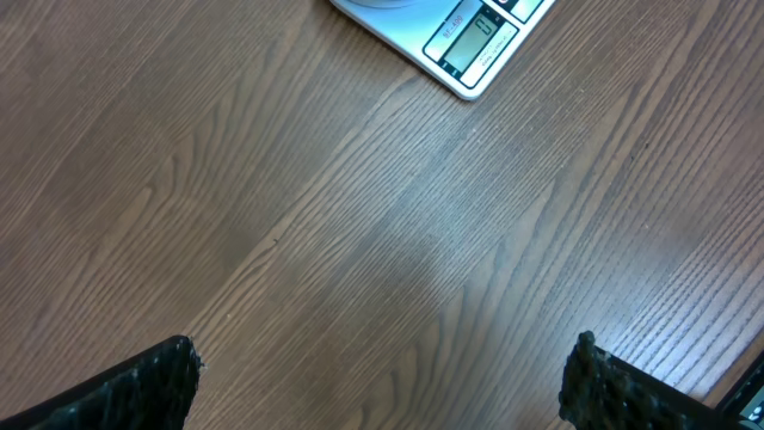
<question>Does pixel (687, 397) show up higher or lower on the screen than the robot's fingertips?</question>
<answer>lower</answer>
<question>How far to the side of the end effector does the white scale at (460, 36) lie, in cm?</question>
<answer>6.6 cm right</answer>
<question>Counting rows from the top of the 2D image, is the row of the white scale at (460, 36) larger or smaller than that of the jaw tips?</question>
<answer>smaller</answer>
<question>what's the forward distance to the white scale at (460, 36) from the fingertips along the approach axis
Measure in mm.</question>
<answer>roughly 291 mm</answer>
